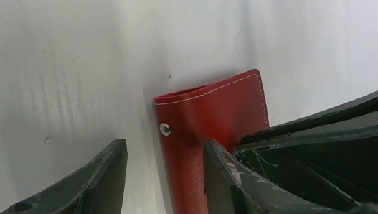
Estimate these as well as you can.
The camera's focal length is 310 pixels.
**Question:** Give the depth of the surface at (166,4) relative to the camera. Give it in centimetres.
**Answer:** Estimated at 16.5 centimetres.

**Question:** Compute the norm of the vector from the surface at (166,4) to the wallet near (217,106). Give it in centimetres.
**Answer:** roughly 6.1 centimetres

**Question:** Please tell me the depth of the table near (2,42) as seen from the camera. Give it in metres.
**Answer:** Depth: 0.117 metres.

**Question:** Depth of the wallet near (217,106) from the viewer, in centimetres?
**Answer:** It's roughly 16.3 centimetres from the lens.

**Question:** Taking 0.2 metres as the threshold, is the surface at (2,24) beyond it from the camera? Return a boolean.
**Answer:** False

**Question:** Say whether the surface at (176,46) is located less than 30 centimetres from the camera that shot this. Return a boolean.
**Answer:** True

